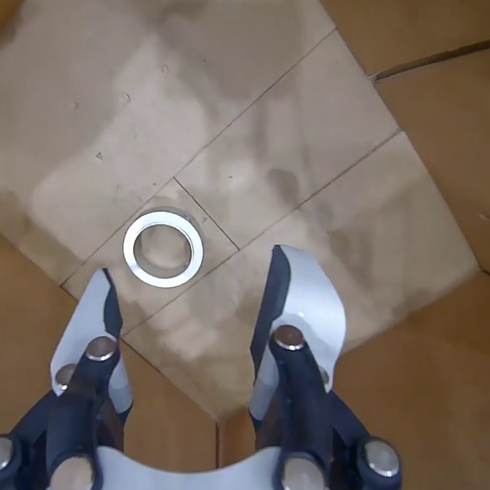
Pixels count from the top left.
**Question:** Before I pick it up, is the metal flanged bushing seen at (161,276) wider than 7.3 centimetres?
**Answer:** no

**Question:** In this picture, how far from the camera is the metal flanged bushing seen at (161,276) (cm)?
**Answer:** 21 centimetres, roughly.

